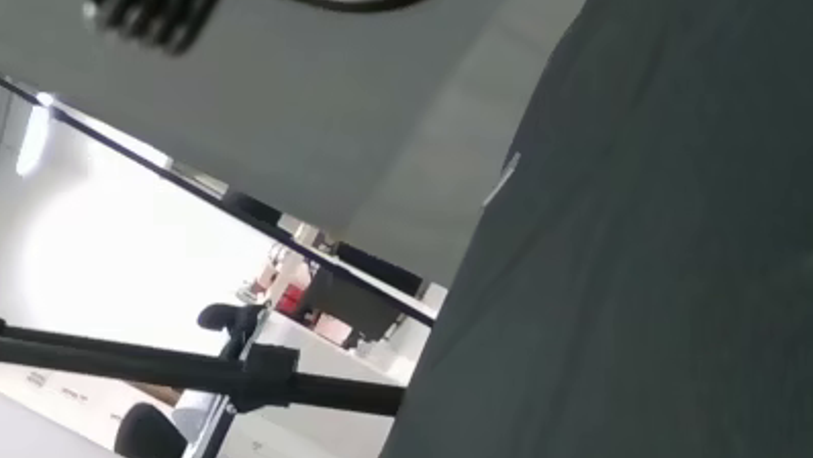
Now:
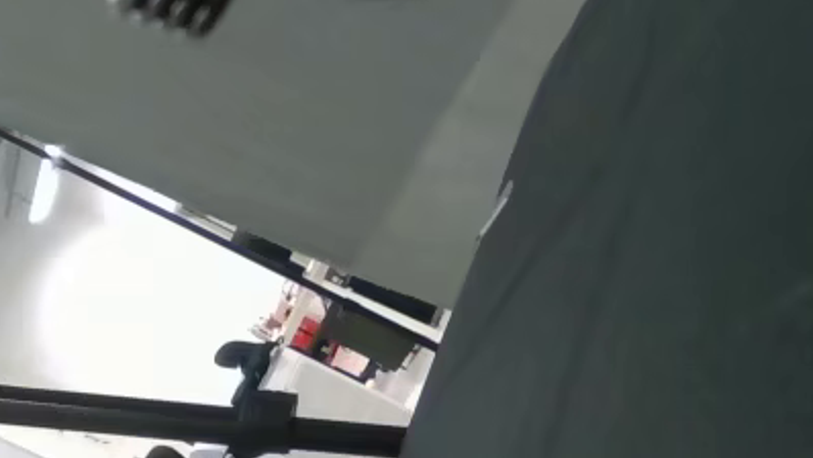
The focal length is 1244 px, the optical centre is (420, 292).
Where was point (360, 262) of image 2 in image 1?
[354, 228]
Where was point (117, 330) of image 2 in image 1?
[101, 285]
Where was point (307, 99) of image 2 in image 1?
[309, 62]
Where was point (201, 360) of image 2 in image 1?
[184, 320]
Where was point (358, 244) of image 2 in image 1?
[353, 210]
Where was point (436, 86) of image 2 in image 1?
[438, 57]
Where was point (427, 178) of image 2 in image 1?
[425, 148]
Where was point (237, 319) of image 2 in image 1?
[222, 281]
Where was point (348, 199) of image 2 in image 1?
[344, 165]
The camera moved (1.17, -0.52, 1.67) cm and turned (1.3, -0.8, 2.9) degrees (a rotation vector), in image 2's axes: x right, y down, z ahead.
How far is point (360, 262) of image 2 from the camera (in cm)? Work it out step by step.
Same point in image 1: (354, 228)
Lens distortion: small
Corrected for the turn = (354, 228) rotated by (-1.3, 0.8, -2.9) degrees = (369, 259)
Disparity in x = 369 − 360 = 9 px, too small to triangulate
Depth by eye ≈ 225.4 cm
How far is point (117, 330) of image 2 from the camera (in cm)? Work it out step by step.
Same point in image 1: (101, 285)
Lens distortion: small
Corrected for the turn = (101, 285) rotated by (-1.3, 0.8, -2.9) degrees = (120, 329)
Disparity in x = 120 − 117 = 3 px, too small to triangulate
Depth by eye ≈ 742.3 cm
